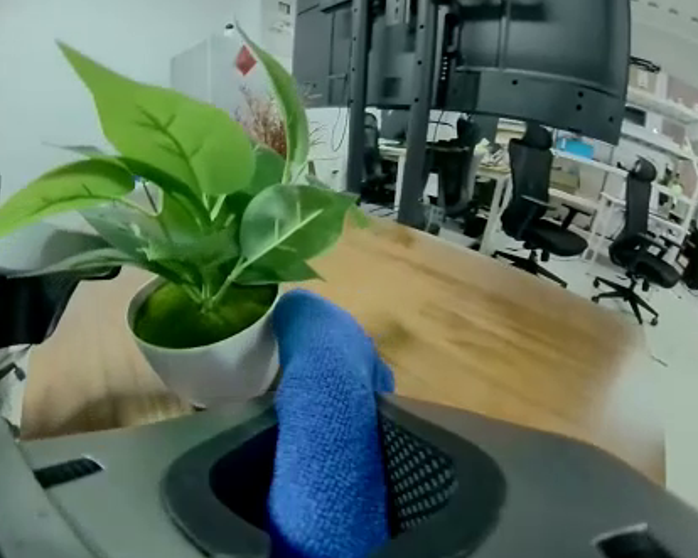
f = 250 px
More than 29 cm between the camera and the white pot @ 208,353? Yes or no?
no
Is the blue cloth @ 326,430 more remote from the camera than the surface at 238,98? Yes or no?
no
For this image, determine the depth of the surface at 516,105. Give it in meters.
0.454 m, roughly.
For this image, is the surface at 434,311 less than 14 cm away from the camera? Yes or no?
no
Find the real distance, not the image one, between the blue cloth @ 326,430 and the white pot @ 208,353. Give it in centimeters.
Close to 8.5 cm.
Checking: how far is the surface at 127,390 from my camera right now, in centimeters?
The camera is 16.1 cm from the surface at 127,390.
